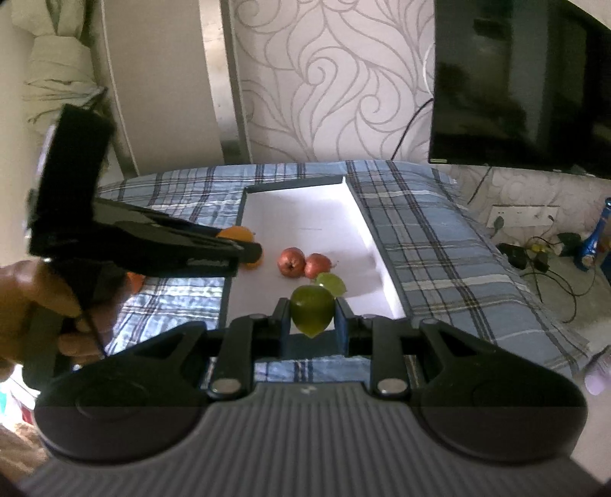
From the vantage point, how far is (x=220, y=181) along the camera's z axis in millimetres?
561

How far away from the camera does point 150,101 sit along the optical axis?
58.4 cm

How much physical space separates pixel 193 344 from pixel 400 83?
708 millimetres

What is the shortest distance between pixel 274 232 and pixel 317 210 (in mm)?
83

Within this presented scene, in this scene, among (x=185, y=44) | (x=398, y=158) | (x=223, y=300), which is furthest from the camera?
(x=398, y=158)

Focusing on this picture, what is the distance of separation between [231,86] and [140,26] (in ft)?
1.02

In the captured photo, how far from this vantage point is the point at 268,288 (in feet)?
1.07

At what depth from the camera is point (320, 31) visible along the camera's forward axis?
0.53 m

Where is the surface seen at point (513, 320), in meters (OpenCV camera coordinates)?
(0.228, 0.096, 0.247)

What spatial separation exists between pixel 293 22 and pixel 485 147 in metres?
0.56

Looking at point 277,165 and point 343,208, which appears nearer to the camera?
point 343,208

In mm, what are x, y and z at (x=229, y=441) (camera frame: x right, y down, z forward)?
(-13, 35, 37)

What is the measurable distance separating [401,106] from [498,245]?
0.62m

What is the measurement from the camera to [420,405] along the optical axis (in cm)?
4.7

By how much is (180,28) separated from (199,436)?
0.73 meters

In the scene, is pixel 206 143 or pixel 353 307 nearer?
pixel 353 307

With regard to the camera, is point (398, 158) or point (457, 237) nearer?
point (457, 237)

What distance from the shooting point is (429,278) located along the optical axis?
0.32 metres

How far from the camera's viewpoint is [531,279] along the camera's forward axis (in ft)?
2.46

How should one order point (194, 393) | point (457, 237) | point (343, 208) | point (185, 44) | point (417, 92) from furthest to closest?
1. point (417, 92)
2. point (185, 44)
3. point (343, 208)
4. point (457, 237)
5. point (194, 393)

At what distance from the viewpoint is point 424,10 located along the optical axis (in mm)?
474

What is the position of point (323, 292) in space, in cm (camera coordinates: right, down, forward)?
(0.7, 3.0, 14.6)

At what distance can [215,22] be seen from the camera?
46.4cm
